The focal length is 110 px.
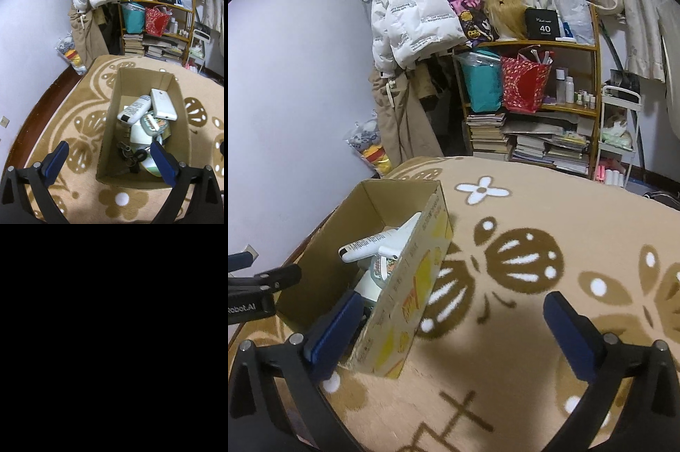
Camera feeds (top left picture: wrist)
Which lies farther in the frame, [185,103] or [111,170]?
[185,103]

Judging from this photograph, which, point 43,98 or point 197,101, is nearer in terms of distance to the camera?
point 197,101

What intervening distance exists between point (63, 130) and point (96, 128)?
0.107m

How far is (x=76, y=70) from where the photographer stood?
1.070 m

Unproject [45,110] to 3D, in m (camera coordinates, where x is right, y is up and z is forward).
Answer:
(-0.693, 0.022, 0.951)

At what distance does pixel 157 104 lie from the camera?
8.55 inches

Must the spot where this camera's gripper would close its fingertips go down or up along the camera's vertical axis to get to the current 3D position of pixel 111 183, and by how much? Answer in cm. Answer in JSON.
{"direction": "down", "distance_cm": 6.8}

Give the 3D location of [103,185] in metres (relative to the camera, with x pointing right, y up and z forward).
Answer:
(-0.019, -0.169, 0.203)

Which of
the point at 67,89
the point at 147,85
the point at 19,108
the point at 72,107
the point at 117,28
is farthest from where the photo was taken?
the point at 67,89

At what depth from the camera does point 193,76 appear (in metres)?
0.357

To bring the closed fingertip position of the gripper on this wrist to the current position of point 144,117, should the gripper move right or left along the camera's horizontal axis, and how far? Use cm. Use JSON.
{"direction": "right", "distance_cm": 7.3}

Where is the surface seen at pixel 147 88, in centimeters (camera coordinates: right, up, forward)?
(9.7, 6.6, 27.7)

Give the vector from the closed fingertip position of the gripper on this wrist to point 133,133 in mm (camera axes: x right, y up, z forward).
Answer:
(51, -11, 102)

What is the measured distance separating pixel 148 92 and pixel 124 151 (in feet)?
0.574

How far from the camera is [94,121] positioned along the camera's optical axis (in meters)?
0.305

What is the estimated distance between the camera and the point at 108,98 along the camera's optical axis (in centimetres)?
34.5

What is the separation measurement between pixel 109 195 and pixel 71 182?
102 mm

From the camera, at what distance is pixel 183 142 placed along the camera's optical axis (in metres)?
0.153

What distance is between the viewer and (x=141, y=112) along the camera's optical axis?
0.224 meters

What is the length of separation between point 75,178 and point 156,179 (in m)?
0.193

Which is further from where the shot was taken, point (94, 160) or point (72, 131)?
point (72, 131)

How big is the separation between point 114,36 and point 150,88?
3.197ft

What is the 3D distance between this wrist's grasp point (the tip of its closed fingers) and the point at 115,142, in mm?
128

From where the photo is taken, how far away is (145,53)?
0.960m

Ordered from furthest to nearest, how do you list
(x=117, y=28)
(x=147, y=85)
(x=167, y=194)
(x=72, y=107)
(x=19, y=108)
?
(x=117, y=28) → (x=19, y=108) → (x=72, y=107) → (x=147, y=85) → (x=167, y=194)

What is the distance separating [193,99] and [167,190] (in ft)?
0.989

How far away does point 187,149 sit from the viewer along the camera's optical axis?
0.134 meters
